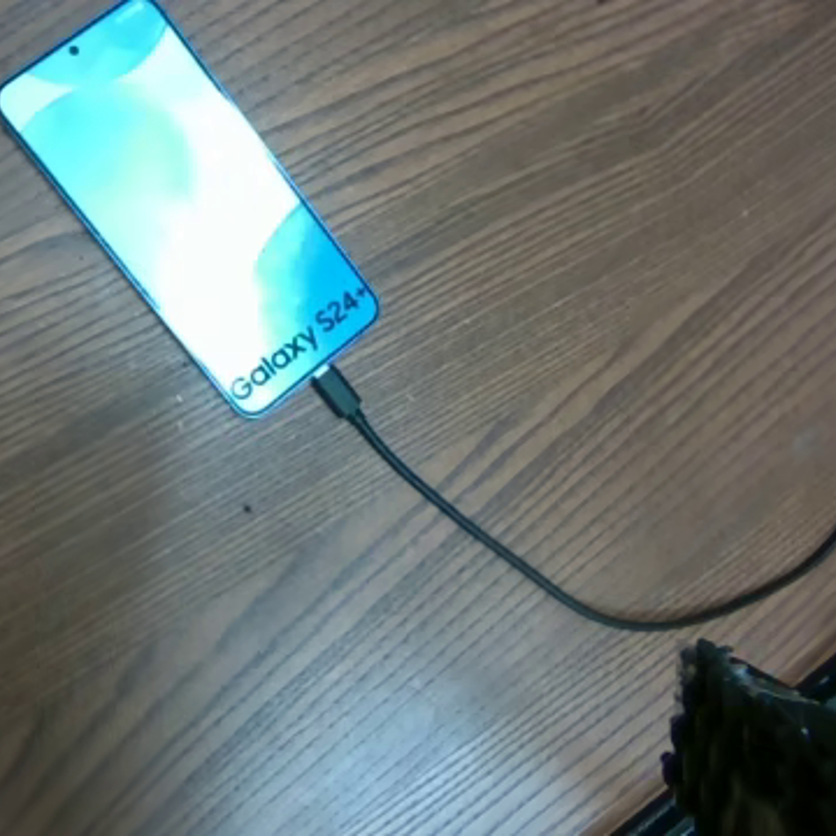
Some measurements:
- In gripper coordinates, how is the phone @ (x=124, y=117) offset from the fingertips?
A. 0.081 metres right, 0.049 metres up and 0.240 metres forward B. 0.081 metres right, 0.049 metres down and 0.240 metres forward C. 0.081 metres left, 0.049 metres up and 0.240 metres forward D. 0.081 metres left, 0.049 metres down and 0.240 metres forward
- C
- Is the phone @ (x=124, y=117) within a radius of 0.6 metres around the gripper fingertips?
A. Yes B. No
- A
